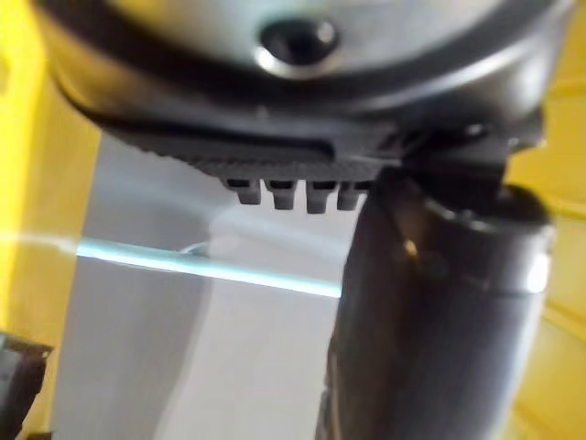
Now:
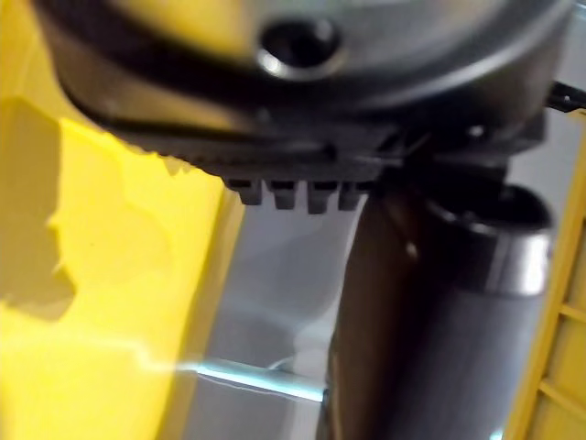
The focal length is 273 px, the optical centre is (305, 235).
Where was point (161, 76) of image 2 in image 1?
on the gripper
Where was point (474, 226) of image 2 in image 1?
on the gripper
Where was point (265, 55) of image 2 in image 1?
moved
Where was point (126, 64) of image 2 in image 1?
on the gripper
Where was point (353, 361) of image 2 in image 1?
on the gripper
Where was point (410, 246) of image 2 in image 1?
on the gripper
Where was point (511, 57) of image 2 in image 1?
moved
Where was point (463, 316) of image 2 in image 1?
moved
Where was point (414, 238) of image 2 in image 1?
on the gripper
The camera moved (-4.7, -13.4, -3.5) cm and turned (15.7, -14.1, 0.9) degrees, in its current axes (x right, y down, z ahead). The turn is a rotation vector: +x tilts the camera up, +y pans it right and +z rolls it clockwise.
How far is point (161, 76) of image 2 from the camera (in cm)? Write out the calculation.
In image 1: it moves with the camera, so can't triangulate
Depth ≈ 4.3 cm
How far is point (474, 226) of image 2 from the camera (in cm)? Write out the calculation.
In image 1: it moves with the camera, so can't triangulate
Depth ≈ 4.4 cm
